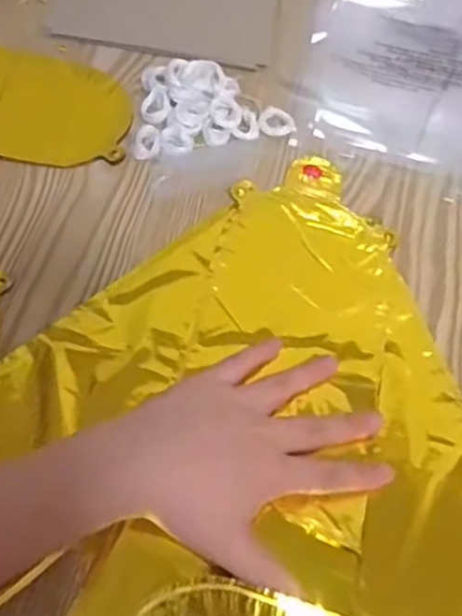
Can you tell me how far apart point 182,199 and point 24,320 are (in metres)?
0.144

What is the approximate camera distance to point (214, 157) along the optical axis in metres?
0.499

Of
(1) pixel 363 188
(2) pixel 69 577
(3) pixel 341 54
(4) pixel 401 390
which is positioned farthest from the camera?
(3) pixel 341 54

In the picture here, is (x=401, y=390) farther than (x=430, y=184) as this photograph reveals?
No

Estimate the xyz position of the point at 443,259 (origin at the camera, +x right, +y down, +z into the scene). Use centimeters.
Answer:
(14.6, -3.7, 48.6)

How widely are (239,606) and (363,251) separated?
239 millimetres

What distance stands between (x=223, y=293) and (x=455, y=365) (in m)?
0.152

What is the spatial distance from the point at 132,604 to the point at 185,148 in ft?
1.003

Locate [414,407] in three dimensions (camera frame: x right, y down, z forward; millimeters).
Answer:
(107, 56, 428)

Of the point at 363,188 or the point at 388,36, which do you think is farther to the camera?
the point at 388,36

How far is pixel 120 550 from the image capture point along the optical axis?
361 millimetres

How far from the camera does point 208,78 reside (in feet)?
1.678

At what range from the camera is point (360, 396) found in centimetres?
42.6

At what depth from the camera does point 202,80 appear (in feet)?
1.675

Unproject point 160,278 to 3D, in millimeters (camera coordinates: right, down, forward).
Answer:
(-49, -22, 446)

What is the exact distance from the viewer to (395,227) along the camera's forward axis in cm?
49.3

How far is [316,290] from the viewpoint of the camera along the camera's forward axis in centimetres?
45.4

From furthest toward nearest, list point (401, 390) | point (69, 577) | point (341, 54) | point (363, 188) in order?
point (341, 54), point (363, 188), point (401, 390), point (69, 577)

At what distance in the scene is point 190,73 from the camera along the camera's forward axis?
20.11 inches

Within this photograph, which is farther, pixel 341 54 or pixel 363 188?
pixel 341 54

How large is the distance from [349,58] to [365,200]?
0.151 m

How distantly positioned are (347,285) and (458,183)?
0.141 m

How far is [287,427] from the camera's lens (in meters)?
0.397
